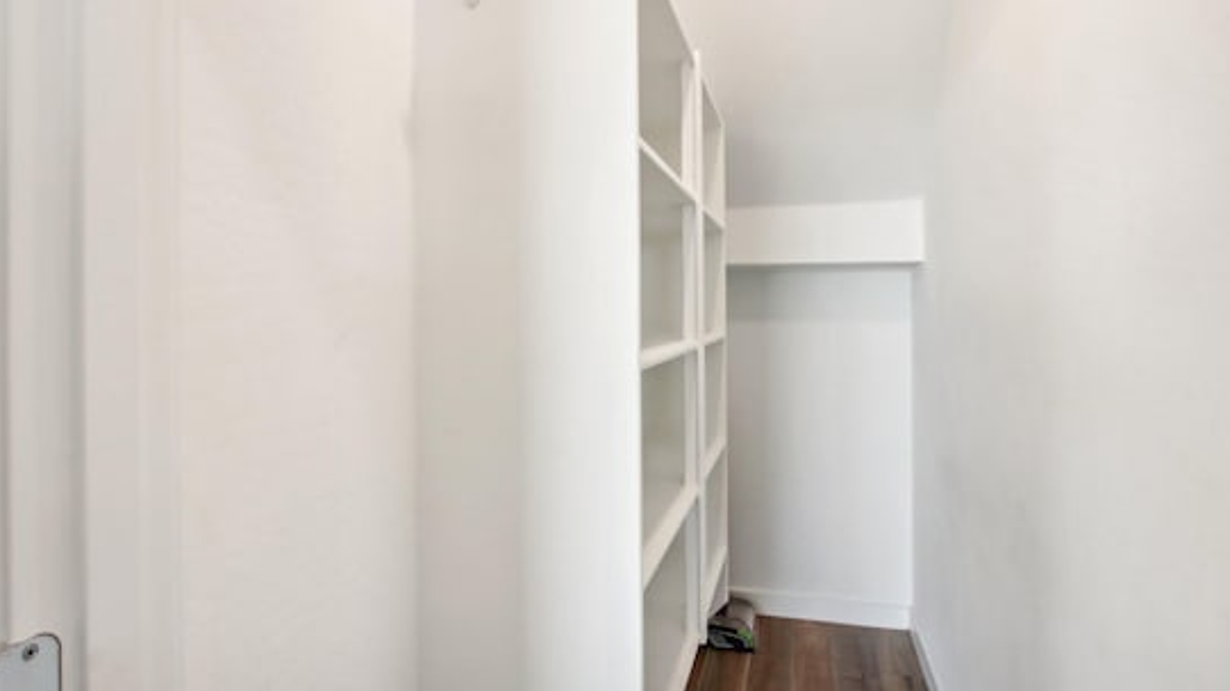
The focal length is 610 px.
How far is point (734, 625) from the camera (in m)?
2.07
